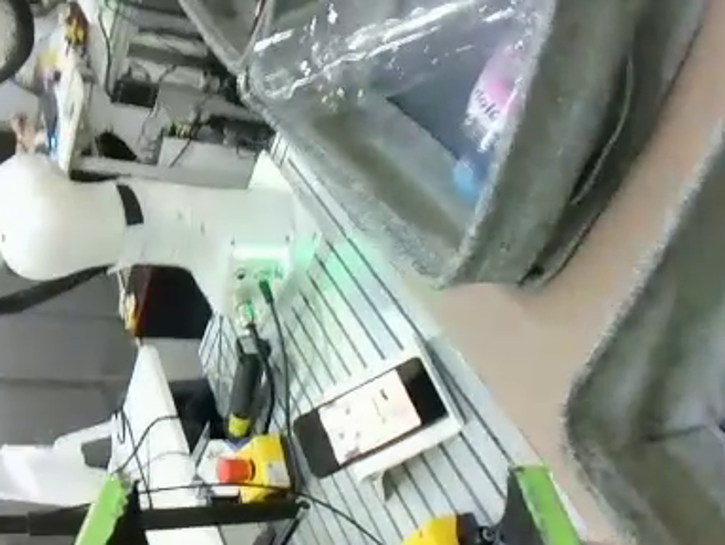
the spot at pixel <697, 307> distance from lens (centimeters): 28.4
distance from camera to the spot at pixel <394, 441> (centimeters): 64.3
farthest of the spot at pixel <269, 70> and the spot at pixel <381, 362>: spot at pixel <381, 362>
distance camera to the spot at pixel <574, 381> (centimeters): 27.1
camera depth of the spot at pixel <301, 125> (centimeters): 49.8
the spot at pixel <574, 381> to the spot at pixel <394, 441> straight line (centimeters): 39.4
3D distance between the spot at pixel <269, 70> and the spot at pixel <697, 307> (centimeters): 32.5
